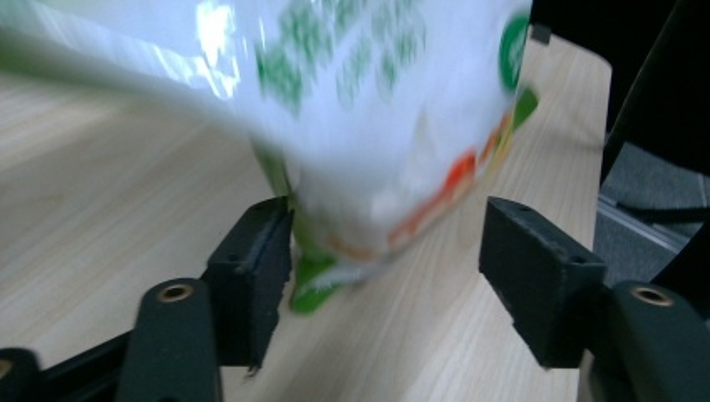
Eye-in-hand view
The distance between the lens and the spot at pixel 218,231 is 16.8 cm.
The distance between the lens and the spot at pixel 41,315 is 13.2 cm.
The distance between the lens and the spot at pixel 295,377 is 13.7 cm.
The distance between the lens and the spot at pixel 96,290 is 14.1 cm.
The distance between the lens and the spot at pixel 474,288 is 17.9 cm.
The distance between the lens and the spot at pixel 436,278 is 17.8 cm.
